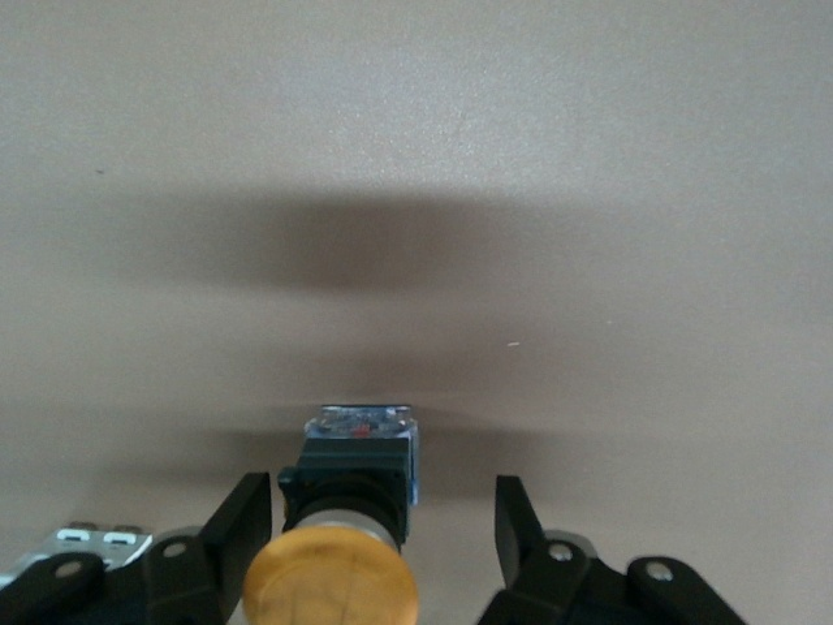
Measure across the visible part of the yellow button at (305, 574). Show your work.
Real span ≈ 3.5 cm
Endpoints: (247, 574), (411, 574)
Apparent span = 411 - 247 = 164 px
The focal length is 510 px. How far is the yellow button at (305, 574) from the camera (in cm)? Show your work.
Depth = focal length × real span / apparent span = 510 × 3.5 / 164 = 10.9 cm
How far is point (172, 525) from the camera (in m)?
0.19
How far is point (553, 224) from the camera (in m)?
0.17
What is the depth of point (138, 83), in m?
0.15
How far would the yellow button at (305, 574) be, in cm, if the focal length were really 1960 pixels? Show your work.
Depth = focal length × real span / apparent span = 1960 × 3.5 / 164 = 41.8 cm
